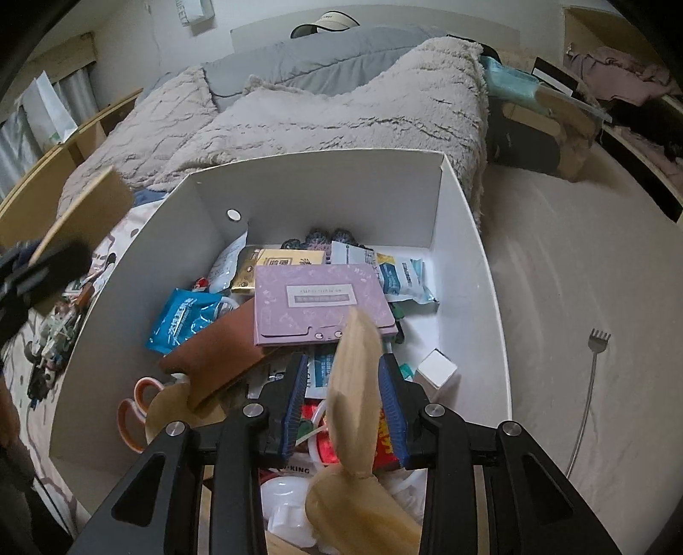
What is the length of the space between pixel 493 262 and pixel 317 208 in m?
0.211

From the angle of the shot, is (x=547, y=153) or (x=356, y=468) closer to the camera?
(x=356, y=468)

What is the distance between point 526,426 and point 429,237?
0.693ft

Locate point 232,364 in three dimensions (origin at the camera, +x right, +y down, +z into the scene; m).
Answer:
(-0.069, 0.043, 0.147)

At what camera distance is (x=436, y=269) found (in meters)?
0.248

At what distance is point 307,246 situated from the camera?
279 mm

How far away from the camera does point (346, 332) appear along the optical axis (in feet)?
0.537

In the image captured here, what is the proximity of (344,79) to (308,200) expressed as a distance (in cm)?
54.6

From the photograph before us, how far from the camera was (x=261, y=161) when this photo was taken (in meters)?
0.220

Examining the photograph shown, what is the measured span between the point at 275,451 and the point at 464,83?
40.0 cm

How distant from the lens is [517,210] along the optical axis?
0.330 metres

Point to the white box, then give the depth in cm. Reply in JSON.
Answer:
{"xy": [465, 273], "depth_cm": 14.7}

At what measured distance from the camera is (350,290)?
7.50 inches

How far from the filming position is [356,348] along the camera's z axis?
15.1 centimetres

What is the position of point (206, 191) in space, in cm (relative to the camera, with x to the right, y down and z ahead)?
(-15.4, -11.5, 25.1)

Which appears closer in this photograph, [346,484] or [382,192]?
[346,484]

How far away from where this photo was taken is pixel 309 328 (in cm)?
16.2

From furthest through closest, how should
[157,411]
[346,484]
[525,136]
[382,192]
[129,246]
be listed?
1. [525,136]
2. [382,192]
3. [129,246]
4. [157,411]
5. [346,484]
